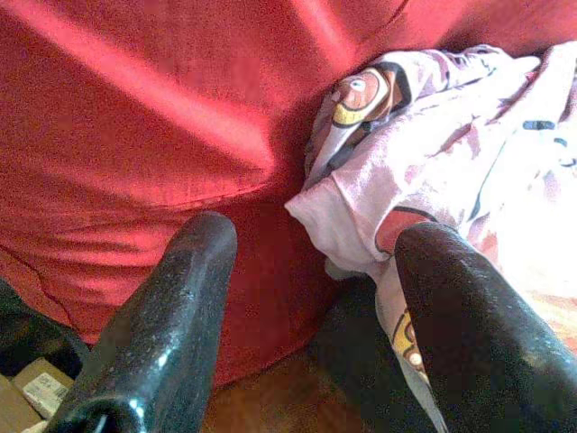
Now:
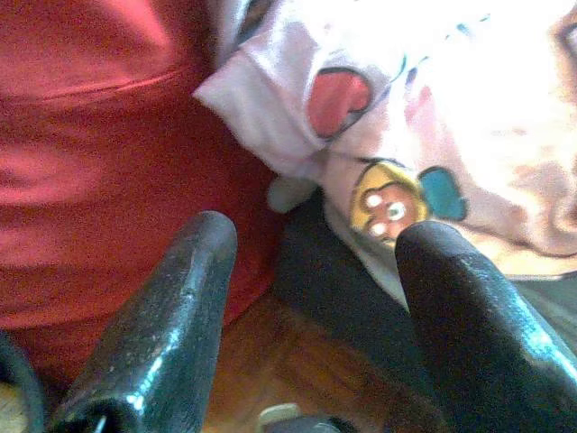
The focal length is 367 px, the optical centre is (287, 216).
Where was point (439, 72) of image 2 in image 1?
[509, 225]
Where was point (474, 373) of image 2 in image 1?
on the gripper
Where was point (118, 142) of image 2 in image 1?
hidden
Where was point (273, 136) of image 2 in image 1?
[341, 245]
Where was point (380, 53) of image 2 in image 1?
[454, 203]
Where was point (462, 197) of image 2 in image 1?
hidden
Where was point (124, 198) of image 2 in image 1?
hidden
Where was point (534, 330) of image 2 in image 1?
on the gripper
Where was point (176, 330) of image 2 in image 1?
on the gripper
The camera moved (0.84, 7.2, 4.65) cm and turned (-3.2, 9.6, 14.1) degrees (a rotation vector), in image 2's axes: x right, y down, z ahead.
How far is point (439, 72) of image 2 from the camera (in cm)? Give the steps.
In image 1: (509, 225)
Lens distortion: small
Without the rotation = (509, 225) rotated by (3.2, -9.6, -14.1) degrees = (427, 162)
Disparity in y = 162 - 72 = 90 px
Pixels from centre = 162 - 216 = -54 px
Depth = (focal length · move down - pixels from centre · move ahead) / disparity = (367 · 7.2 - (-54) · 4.65) / 90 = (2642.4 - (-251.1)) / 90 = 2893.5 / 90 = 32.1 cm
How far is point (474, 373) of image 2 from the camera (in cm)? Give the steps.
In image 1: it moves with the camera, so can't triangulate
Depth ≈ 6.4 cm
